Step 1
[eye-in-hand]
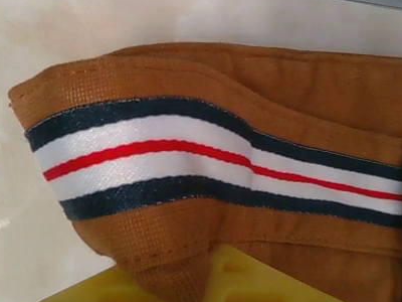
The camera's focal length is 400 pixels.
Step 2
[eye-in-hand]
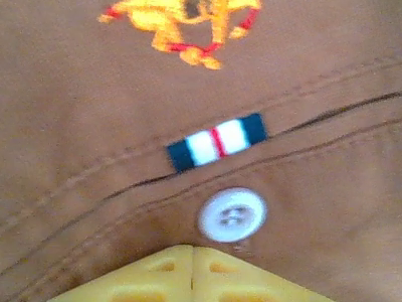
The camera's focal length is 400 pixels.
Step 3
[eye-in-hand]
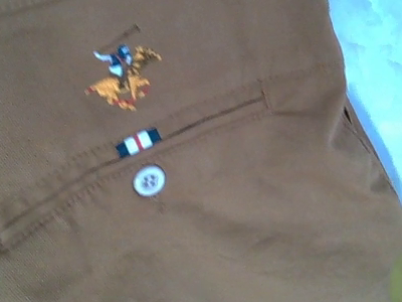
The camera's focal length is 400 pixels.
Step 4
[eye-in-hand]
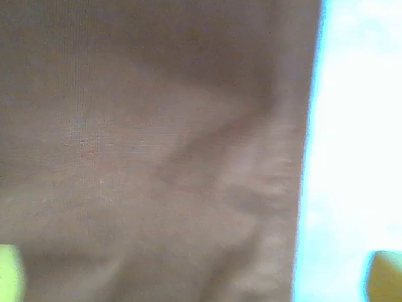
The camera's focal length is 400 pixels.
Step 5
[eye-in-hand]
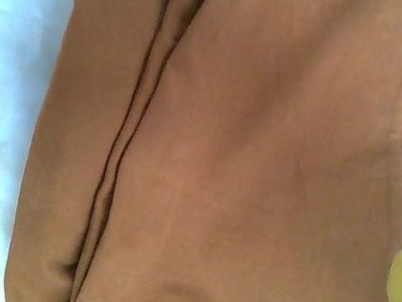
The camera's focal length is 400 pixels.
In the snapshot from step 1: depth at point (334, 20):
13.4 cm
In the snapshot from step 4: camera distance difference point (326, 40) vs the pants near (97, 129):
4.2 cm
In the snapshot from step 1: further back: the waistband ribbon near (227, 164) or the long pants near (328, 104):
the long pants
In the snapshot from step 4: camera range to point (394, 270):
8.6 cm
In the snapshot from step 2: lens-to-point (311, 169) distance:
9.6 cm
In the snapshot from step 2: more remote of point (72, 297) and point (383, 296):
point (383, 296)
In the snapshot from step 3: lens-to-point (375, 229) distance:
24.3 cm
